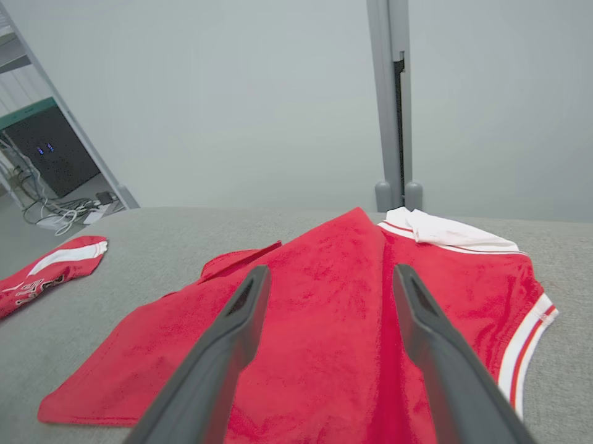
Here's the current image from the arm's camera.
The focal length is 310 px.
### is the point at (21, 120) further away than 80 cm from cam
yes

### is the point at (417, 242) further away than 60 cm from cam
no

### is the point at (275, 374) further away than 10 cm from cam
yes

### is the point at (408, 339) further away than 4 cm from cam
yes

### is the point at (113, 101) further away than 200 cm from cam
no

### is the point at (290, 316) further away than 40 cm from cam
no

